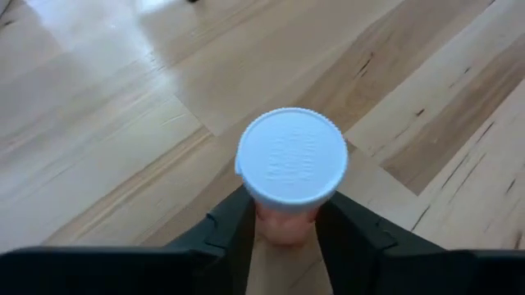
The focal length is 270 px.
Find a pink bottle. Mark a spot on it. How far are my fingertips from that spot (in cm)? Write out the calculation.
Where the fingertips would meet: pixel (288, 196), depth: about 11.0 cm
Pink bottle: pixel (292, 154), depth: about 7.0 cm
Forward = object depth - fingertip depth = 7.0 - 11.0 = -4.0 cm
Right of the fingertips: about -0.3 cm
Down from the fingertips: about -1.8 cm
Straight-line distance = sqrt(forward^2 + right^2 + down^2) = sqrt((-4.0)^2 + (-0.3)^2 + (-1.8)^2) = 4.4 cm
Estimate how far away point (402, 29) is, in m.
0.17
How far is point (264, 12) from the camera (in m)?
0.19
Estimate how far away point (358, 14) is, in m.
0.18
